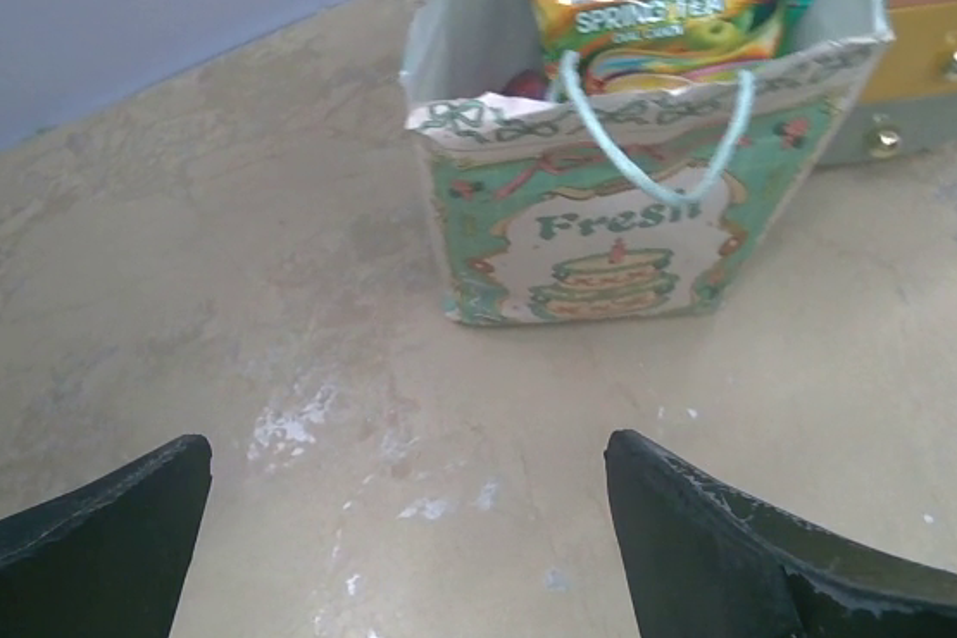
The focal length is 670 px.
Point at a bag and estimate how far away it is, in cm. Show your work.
Position in the image: (562, 223)
Edges: (407, 118), (842, 118)
Size in pixels = 842 - 407 = 435 px
Real size ~ 20.2 cm
Distance = focal length * real size / size in pixels = 670 * 20.2 / 435 = 31.1 cm
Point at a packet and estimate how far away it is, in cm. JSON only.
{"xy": [669, 0], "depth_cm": 33.5}
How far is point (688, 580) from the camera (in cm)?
10.1
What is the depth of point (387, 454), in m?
0.48
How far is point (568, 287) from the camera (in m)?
0.41
